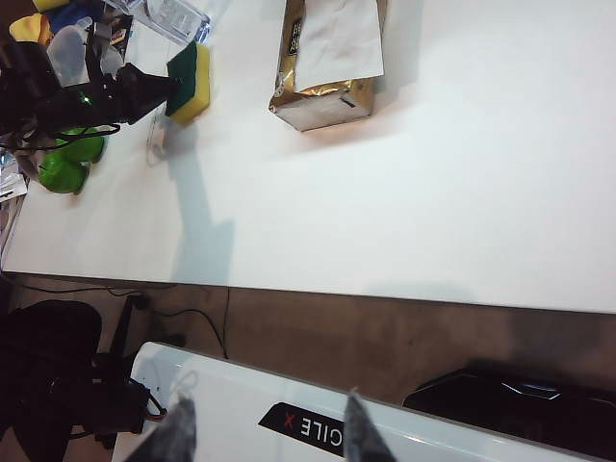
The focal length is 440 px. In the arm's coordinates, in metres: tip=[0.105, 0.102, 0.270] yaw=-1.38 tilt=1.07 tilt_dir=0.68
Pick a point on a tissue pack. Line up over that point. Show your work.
Tissue pack: at (330, 103)
Where the gripper would land: (567, 396)
Error right in the picture ≈ -0.154 m
Error up in the picture ≈ 0.258 m
Picture right, in the arm's axes = (cos(yaw), sin(yaw)) = (cos(-1.38), sin(-1.38)) = (0.190, -0.982)
Picture up, in the arm's axes = (-sin(yaw), cos(yaw)) = (0.982, 0.190)
Move = error right × picture right + error up × picture up = -0.154 × (0.190, -0.982) + 0.258 × (0.982, 0.190) = (0.224, 0.200) m
Goal = tip + move = (0.105, 0.102) + (0.224, 0.200) = (0.329, 0.302) m
Length of the move = √(0.224² + 0.200²) = 0.300 m
Lined up before moving (within 0.02 m)? 0.300 ≥ 0.02, so no
